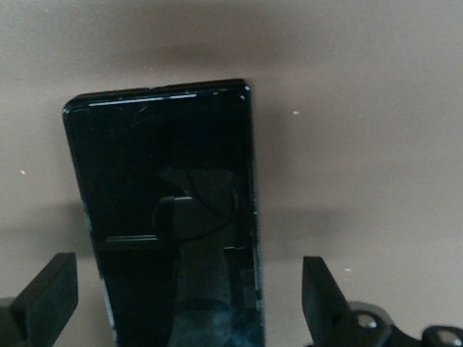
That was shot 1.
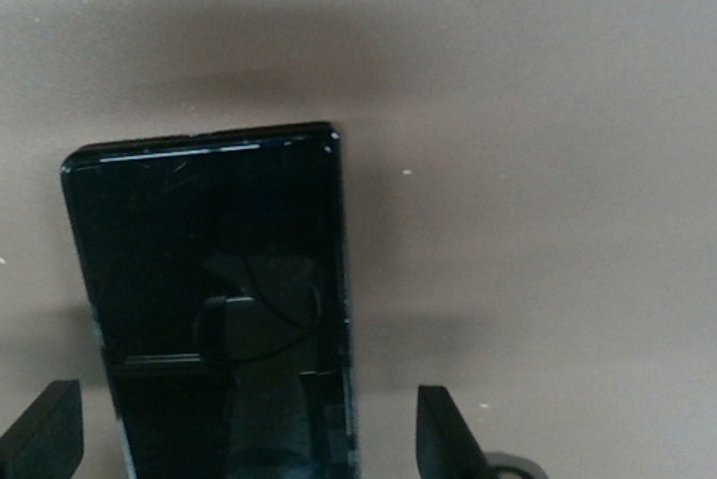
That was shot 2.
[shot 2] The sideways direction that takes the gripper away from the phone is right.
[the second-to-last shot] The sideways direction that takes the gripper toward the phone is left.
